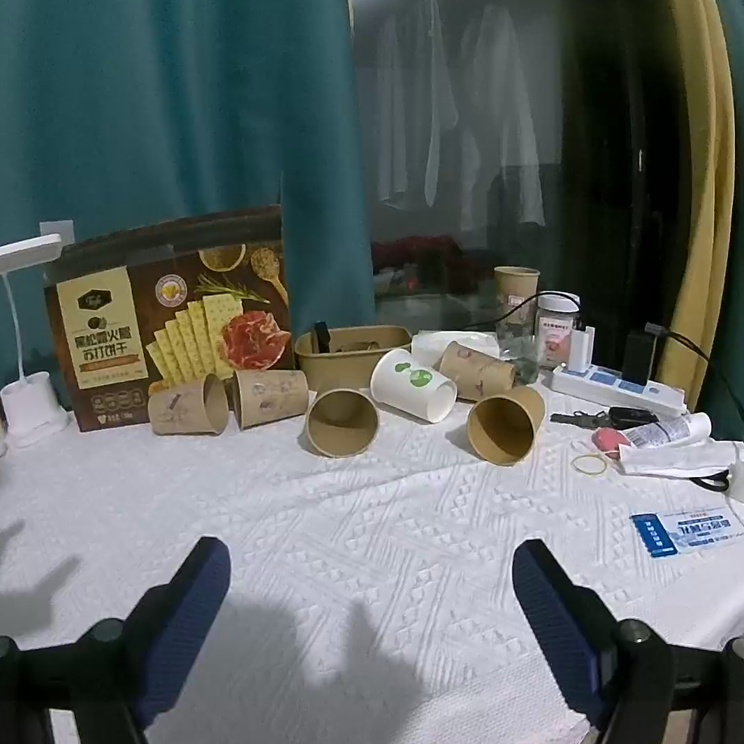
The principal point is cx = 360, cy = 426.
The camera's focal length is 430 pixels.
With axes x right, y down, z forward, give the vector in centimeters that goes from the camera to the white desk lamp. -50.8, -2.0, 50.4
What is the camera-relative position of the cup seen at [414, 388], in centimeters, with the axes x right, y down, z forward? 5.0, -4.2, 47.1
